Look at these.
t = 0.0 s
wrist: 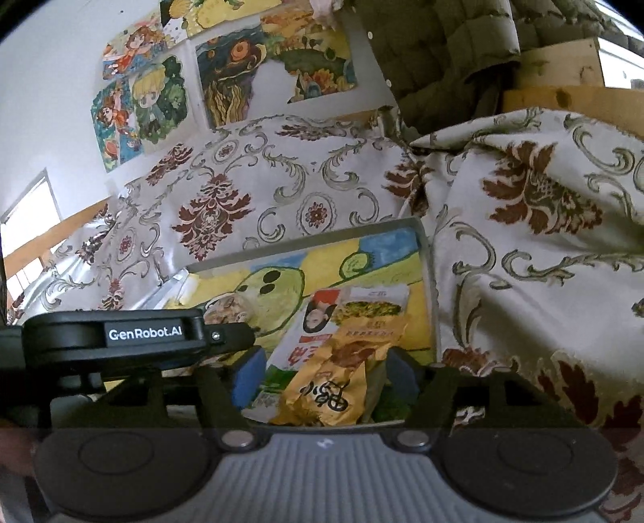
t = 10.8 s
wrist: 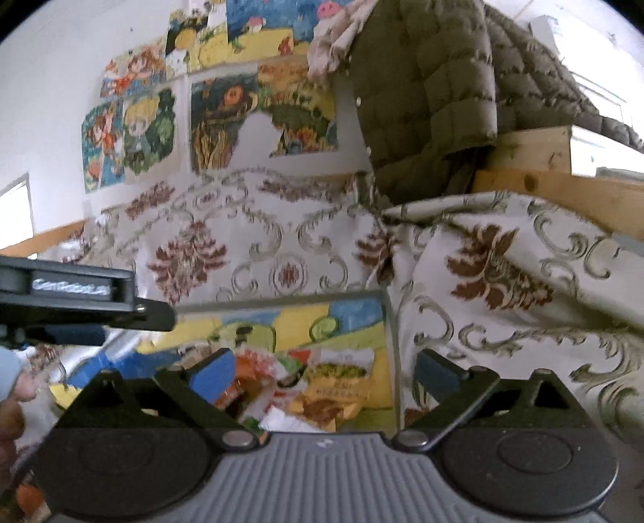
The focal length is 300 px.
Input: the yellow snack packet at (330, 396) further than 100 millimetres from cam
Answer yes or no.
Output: Yes.
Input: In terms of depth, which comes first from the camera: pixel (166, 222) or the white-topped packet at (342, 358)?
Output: white-topped packet at (342, 358)
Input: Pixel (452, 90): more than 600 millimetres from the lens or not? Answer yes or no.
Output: No.
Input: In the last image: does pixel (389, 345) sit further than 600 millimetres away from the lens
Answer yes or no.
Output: No.
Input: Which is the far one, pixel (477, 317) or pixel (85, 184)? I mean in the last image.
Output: pixel (85, 184)
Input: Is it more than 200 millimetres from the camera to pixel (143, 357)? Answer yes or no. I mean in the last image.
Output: Yes.
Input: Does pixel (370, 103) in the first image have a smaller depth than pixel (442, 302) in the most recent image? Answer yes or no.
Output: No.
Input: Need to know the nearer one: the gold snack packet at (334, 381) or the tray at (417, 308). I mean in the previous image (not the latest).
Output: gold snack packet
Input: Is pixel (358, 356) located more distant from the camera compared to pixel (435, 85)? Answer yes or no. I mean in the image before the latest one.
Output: No.
